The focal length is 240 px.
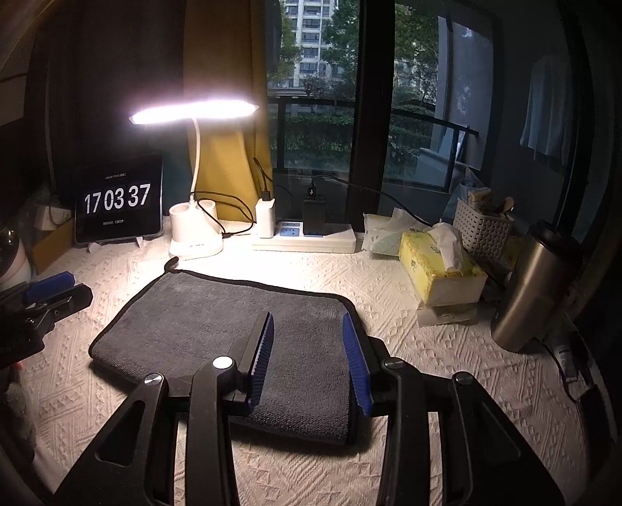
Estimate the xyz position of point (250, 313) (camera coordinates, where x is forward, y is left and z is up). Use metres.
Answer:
(0.280, 0.070, -0.071)

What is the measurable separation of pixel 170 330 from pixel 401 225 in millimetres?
386

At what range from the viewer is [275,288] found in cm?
32.1

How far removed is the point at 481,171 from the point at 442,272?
2057mm

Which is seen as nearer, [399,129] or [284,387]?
[284,387]

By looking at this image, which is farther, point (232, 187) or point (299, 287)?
point (232, 187)

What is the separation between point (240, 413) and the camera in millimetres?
64

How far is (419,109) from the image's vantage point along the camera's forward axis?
6.441 ft

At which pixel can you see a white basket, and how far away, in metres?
(482, 230), 0.333 metres

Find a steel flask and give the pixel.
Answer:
(533, 288)

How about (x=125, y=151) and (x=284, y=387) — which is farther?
(x=125, y=151)

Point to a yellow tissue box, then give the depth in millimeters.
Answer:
(439,269), 259 millimeters

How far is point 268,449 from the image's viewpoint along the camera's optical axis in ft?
0.495

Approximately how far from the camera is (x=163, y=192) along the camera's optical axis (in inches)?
16.59

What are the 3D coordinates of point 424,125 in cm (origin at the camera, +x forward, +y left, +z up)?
(208.1, -124.9, 138.1)

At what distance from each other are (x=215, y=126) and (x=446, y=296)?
43.7cm

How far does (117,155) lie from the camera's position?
0.392 meters

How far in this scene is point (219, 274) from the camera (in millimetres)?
353

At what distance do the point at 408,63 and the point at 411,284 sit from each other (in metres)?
2.653

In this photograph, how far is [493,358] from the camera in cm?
21.4
